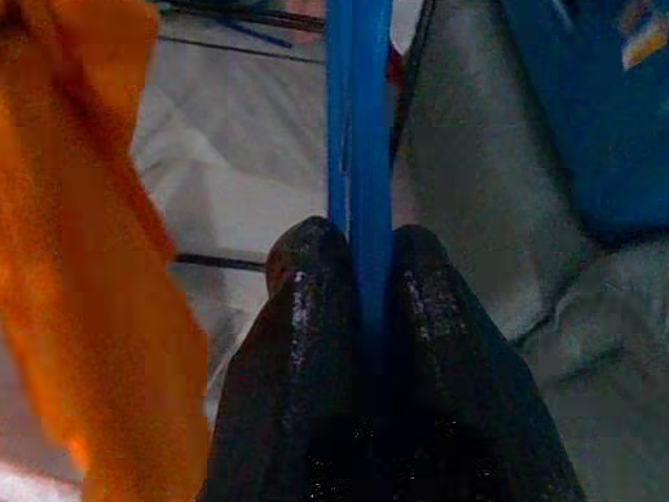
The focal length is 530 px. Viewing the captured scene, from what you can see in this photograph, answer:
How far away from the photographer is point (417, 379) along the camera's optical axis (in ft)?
0.209

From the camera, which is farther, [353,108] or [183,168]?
[183,168]

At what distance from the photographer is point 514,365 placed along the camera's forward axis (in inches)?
2.60

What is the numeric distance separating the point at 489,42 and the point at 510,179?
0.195 m

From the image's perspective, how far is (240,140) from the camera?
98.5 centimetres

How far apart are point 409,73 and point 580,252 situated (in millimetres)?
394

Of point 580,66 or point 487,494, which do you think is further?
point 580,66

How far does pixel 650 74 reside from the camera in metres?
0.382

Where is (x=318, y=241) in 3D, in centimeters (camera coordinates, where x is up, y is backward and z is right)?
(0.2, -7.8, -0.2)

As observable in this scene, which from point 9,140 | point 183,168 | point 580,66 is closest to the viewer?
point 9,140

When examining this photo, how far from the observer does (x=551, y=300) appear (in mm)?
434

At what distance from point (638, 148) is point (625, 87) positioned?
5.2 cm

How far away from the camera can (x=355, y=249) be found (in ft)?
0.244

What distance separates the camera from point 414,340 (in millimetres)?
66

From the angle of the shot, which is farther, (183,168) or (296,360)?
(183,168)

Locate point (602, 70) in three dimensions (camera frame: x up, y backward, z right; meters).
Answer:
(0.147, -0.427, 0.218)

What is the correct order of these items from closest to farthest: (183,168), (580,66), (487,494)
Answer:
(487,494) → (580,66) → (183,168)

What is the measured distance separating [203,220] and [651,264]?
0.680 meters

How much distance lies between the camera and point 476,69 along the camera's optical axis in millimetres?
594

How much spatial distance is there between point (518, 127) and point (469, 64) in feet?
0.416

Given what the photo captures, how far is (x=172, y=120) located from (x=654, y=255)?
0.844m

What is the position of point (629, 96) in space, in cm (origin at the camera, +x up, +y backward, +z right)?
(11.7, -39.9, 22.3)

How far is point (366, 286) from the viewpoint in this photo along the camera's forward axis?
0.073m
